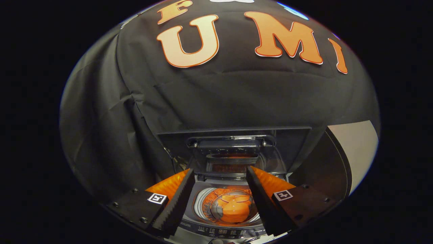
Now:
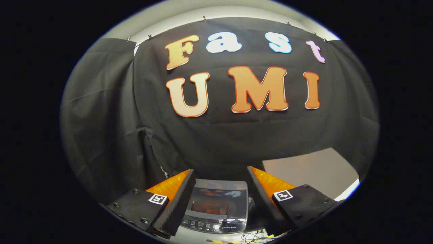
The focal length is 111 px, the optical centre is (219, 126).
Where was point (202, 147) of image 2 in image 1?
[213, 111]
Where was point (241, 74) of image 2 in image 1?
[262, 18]
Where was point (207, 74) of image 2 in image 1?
[214, 16]
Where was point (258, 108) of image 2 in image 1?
[291, 55]
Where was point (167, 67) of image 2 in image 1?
[159, 23]
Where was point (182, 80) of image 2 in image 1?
[179, 27]
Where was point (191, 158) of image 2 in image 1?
[200, 125]
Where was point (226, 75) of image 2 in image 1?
[242, 17]
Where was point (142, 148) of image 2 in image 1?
[133, 122]
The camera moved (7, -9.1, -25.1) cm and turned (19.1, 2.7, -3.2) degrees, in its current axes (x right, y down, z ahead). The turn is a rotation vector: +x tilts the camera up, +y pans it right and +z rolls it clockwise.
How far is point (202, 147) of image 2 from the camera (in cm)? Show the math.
In image 1: (213, 111)
Lens distortion: small
Corrected for the turn = (213, 111) rotated by (-19.1, -2.7, 3.2) degrees = (207, 148)
Shift in x = 207 - 202 = 5 px, too small to triangulate
Depth by eye ≈ 86.8 cm
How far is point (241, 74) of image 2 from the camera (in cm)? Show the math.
In image 1: (262, 18)
Lens distortion: too large to triangulate
Depth by eye ≈ 62.4 cm
